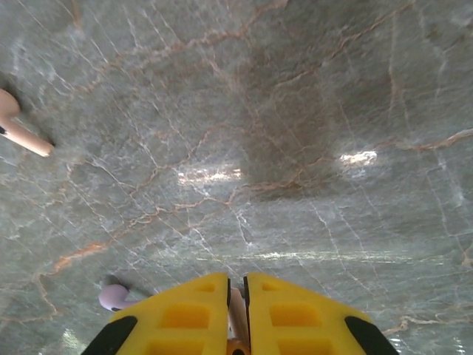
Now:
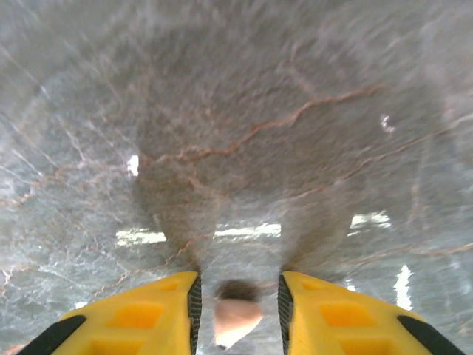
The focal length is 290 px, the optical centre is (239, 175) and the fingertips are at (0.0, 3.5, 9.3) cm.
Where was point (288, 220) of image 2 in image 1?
[287, 105]
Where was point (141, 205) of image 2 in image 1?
[173, 90]
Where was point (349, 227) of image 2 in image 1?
[339, 114]
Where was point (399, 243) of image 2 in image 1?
[384, 135]
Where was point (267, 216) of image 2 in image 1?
[270, 101]
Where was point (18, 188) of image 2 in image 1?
[89, 75]
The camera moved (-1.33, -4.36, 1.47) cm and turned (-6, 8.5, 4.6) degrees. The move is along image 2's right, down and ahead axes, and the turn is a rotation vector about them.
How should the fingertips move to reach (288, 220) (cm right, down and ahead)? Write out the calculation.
Same point in image 1: (287, 105)
Lens distortion: small
Corrected for the turn = (287, 105) rotated by (6, -8.5, -4.6) degrees = (237, 71)
Parallax in y = 71 - 220 = -149 px
Pixels from centre = 71 - 175 = -104 px
Depth = (focal length · move down - pixels from centre · move ahead) / parallax = (290 · (-4.36) - (-104) · 1.47) / (-149) = (-1264.4 - (-152.88)) / (-149) = -1111.52 / (-149) = 7.5 cm
Right of the camera = (x - centre x) · depth / focal length = (288 - 239) · 7.5 / 290 = 1.3 cm
Down from the camera = (y - centre y) · depth / focal length = (220 - 175) · 7.5 / 290 = 1.2 cm
Offset = (right, down, depth) - fingertips = (1.3, 1.2, 7.5) - (0.0, 3.5, 9.3) = (1.3, -2.3, -1.8) cm
Between the fingers? no
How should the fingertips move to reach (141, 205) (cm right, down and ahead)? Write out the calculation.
Same point in image 1: (173, 90)
Lens distortion: small
Corrected for the turn = (173, 90) rotated by (6, -8.5, -4.6) degrees = (114, 59)
Parallax in y = 59 - 205 = -146 px
Pixels from centre = 59 - 175 = -116 px
Depth = (focal length · move down - pixels from centre · move ahead) / parallax = (290 · (-4.36) - (-116) · 1.47) / (-146) = (-1264.4 - (-170.52)) / (-146) = -1093.88 / (-146) = 7.5 cm
Right of the camera = (x - centre x) · depth / focal length = (141 - 239) · 7.5 / 290 = -2.5 cm
Down from the camera = (y - centre y) · depth / focal length = (205 - 175) · 7.5 / 290 = 0.8 cm
Offset = (right, down, depth) - fingertips = (-2.5, 0.8, 7.5) - (0.0, 3.5, 9.3) = (-2.5, -2.7, -1.8) cm
Between the fingers? no
